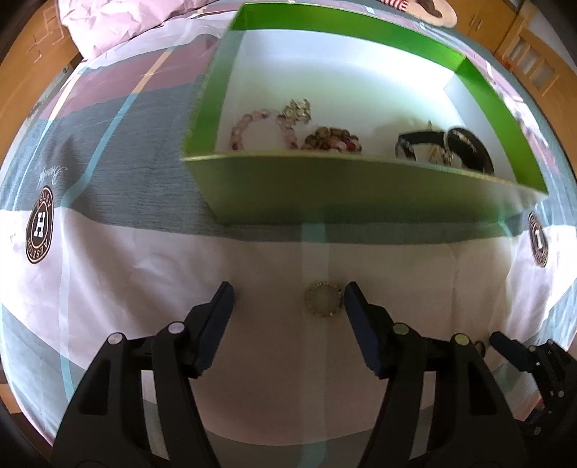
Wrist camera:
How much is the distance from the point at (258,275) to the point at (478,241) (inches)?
7.3 inches or so.
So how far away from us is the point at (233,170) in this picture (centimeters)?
It's 7.6 centimeters away.
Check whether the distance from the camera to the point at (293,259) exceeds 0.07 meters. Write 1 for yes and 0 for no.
1
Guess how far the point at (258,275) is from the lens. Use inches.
Estimated at 5.0 inches.
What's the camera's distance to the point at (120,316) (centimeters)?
About 10.6 centimeters.
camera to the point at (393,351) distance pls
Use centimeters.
The depth is 6.5 centimeters.
